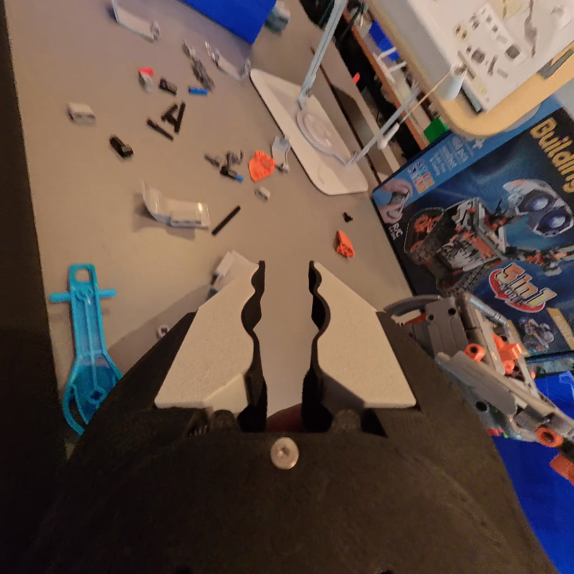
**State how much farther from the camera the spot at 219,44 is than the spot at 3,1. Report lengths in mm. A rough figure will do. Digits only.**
165

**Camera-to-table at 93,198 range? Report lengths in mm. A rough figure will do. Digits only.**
168

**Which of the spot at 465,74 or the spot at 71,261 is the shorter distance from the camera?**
spot at 71,261

